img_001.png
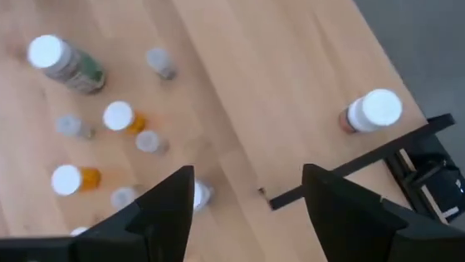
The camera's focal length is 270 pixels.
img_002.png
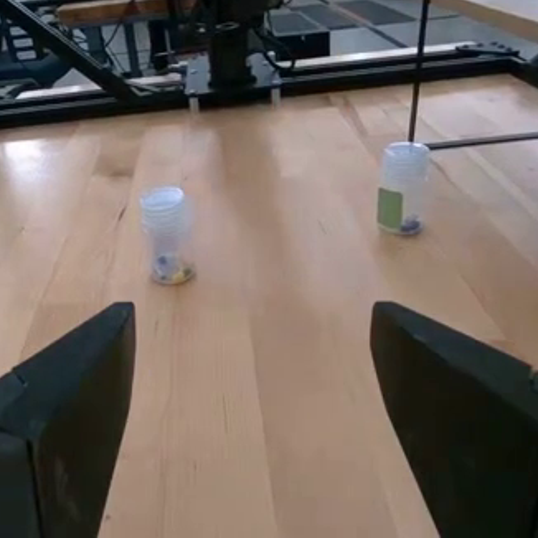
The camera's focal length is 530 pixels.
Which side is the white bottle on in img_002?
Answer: Right
